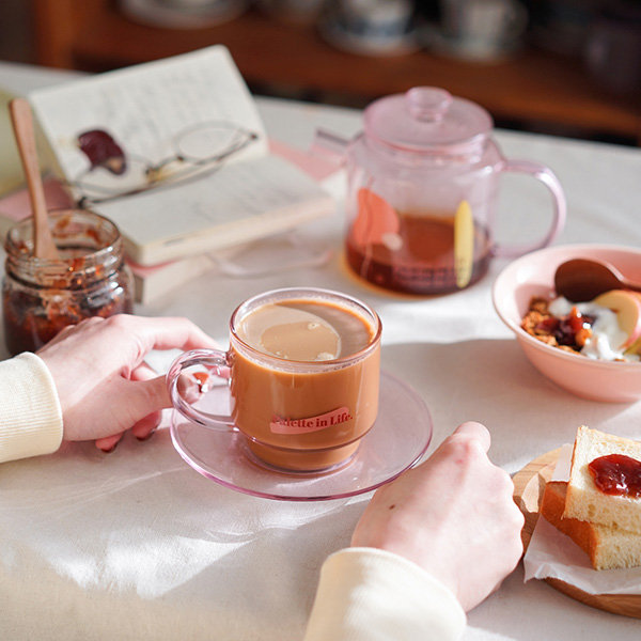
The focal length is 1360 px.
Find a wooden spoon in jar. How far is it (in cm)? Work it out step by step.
Location: (32, 177)
Edges: (17, 98), (47, 259)
Size in pixels = √((47 - 17)² + (259 - 98)²) = 164 px
Actual size ≈ 10.0 cm
Depth = focal length × actual size / size in pixels = 1360 × 10.0 / 164 = 82.9 cm
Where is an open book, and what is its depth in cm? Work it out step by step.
Location: (175, 157)
Edges: (28, 97), (331, 213)
Size in pixels = √((331 - 28)² + (213 - 97)²) = 324 px
Actual size ≈ 23.6 cm
Depth = focal length × actual size / size in pixels = 1360 × 23.6 / 324 = 99.1 cm
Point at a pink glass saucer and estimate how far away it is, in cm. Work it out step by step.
Location: (343, 482)
Edges: (193, 467), (431, 439)
Size in pixels = √((431 - 193)² + (467 - 439)²) = 240 px
Actual size ≈ 13.4 cm
Depth = focal length × actual size / size in pixels = 1360 × 13.4 / 240 = 75.9 cm
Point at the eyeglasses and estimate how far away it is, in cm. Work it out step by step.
Location: (151, 174)
Edges: (69, 181), (258, 138)
Size in pixels = √((258 - 69)² + (181 - 138)²) = 194 px
Actual size ≈ 14.0 cm
Depth = focal length × actual size / size in pixels = 1360 × 14.0 / 194 = 98.1 cm
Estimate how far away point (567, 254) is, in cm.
87.7
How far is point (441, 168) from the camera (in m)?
0.90
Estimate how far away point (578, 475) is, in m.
0.72
